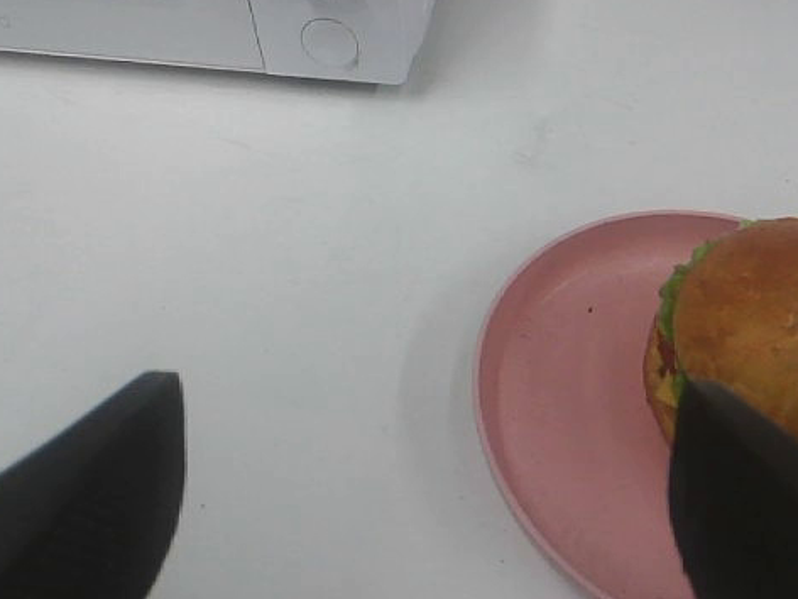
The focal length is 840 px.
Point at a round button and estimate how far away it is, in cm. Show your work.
Pixel: (328, 43)
Endpoints: (303, 43), (357, 43)
Size in pixels = 357 - 303 = 54 px
Physical size ≈ 3.4 cm
Distance from the camera = focal length · physical size / size in pixels = 840 · 3.4 / 54 = 52.9 cm
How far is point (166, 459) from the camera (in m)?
0.110
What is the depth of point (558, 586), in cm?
34.1
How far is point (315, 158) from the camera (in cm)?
51.3
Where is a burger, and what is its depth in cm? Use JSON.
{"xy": [795, 313], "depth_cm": 31.0}
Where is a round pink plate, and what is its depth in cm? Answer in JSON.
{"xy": [577, 449], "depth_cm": 37.5}
